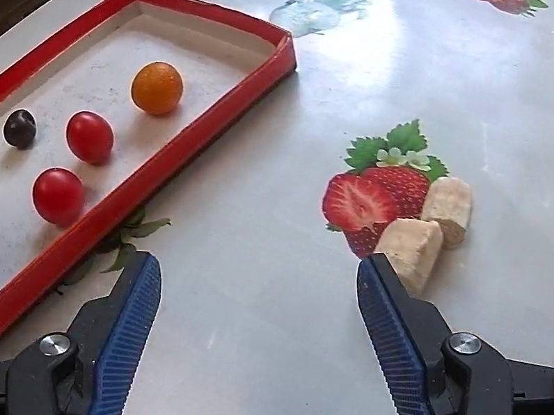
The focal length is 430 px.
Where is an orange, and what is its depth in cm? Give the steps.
Position in the image: (158, 84)
Edges: (139, 107), (176, 70)
Apparent span = √((176 - 139)² + (107 - 70)²) = 52 px
Physical span ≈ 3.4 cm
Distance = focal length · physical span / apparent span = 430 · 3.4 / 52 = 28.1 cm
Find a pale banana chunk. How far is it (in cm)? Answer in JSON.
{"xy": [447, 204], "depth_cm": 18.0}
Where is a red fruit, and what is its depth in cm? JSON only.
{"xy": [355, 204], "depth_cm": 21.6}
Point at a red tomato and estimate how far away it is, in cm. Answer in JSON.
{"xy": [88, 131], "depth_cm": 24.7}
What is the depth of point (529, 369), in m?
0.068
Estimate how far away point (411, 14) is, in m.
0.319
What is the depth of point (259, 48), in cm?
30.5
